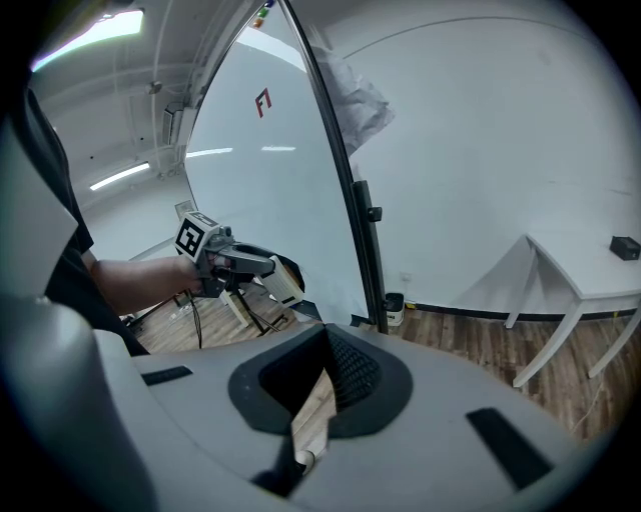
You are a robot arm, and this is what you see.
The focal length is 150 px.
Of the point at (314,184) and the point at (410,305), which lies nearer to the camera? Use a full sentence. Of the point at (314,184) and the point at (410,305), the shallower in depth is the point at (314,184).
I want to know how far the point at (448,263) is from the camera. Use a full sentence. The distance between the lens and the point at (448,263) is 92.2 cm.
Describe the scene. A person's arm reaches in from the left, holding a gripper-like device with a black-and-white marker on it, in front of a large whiteboard. To the right, a white table with a small dark box on it stands against a white wall. The room has a wood-look floor and bright ceiling lights.
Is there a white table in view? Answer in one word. Yes
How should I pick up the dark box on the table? Grip it gently by two opposite sides and lift it straight up off the table.
Depth to the point @ (284,287), please. Use a full sentence. Seen from the camera, the point @ (284,287) lies at a depth of 28.9 cm.
